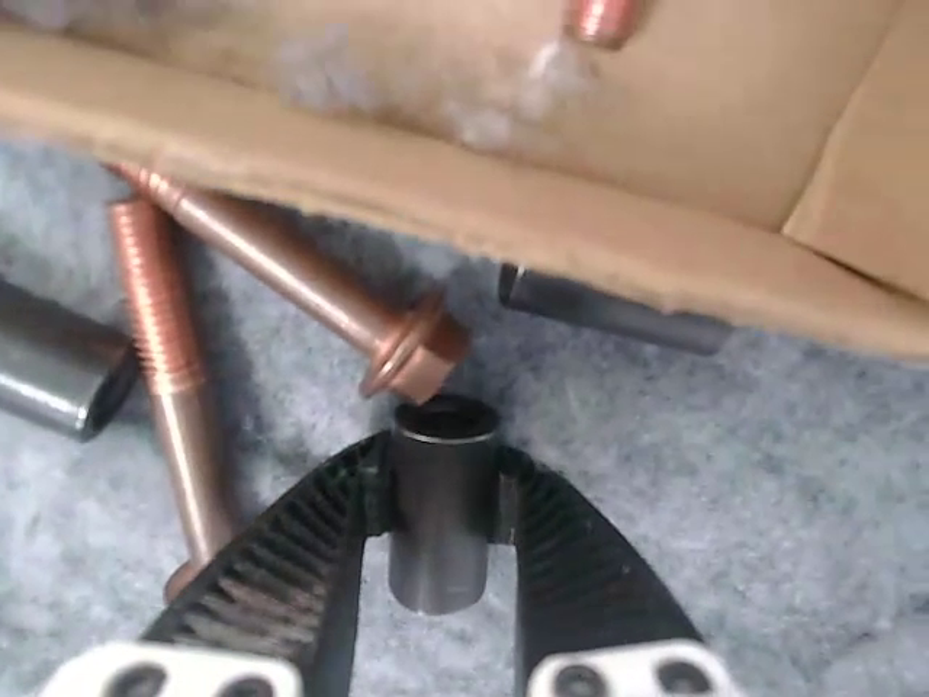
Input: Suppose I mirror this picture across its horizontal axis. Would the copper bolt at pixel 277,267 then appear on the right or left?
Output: Left
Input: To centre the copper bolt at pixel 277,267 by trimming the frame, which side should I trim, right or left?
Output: Right
